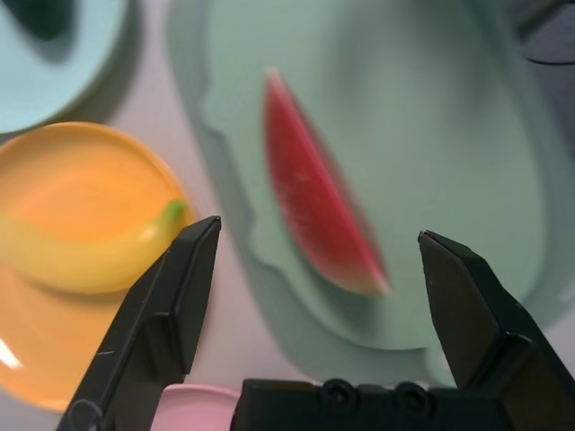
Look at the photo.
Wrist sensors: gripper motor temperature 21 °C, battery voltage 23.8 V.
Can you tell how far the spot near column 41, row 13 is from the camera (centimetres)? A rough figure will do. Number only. 25
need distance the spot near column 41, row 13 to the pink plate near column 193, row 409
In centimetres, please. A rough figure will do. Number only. 30
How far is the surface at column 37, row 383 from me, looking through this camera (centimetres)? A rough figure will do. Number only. 25
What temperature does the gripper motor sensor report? The gripper motor temperature is 21 °C.
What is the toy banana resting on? The banana is resting on an orange plate.
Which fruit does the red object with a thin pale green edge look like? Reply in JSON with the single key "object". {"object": "watermelon slice"}
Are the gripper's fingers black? Yes, they're black.
